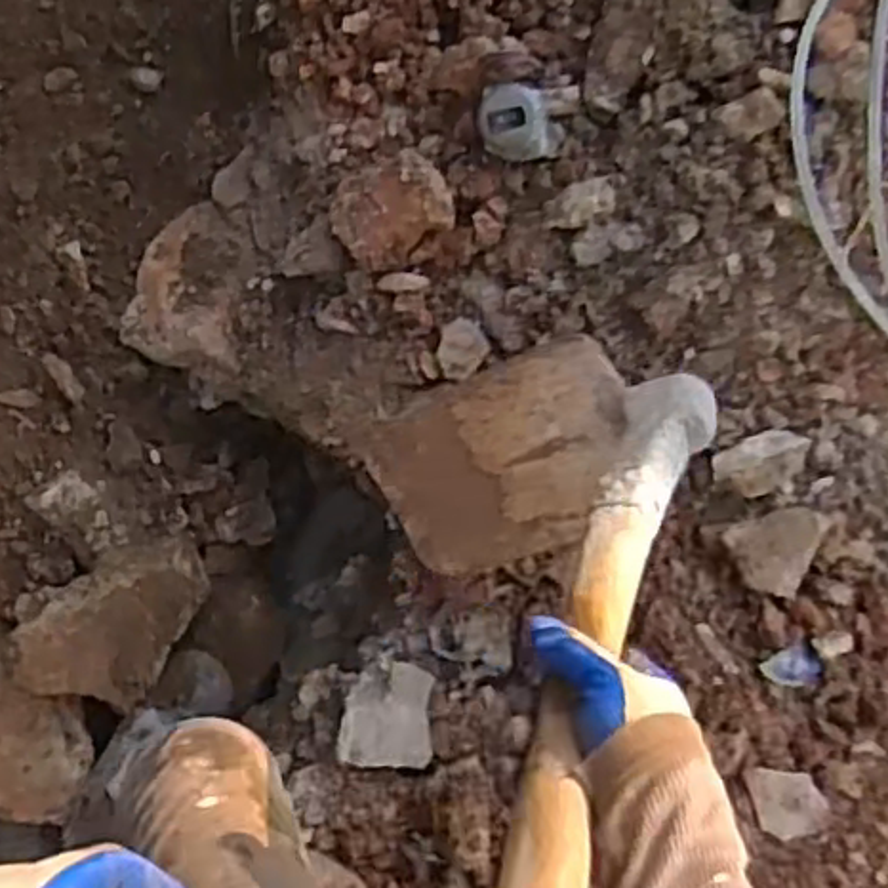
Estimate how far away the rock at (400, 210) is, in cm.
101.0
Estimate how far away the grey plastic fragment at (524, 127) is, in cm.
99.1
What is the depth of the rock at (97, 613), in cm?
119.9
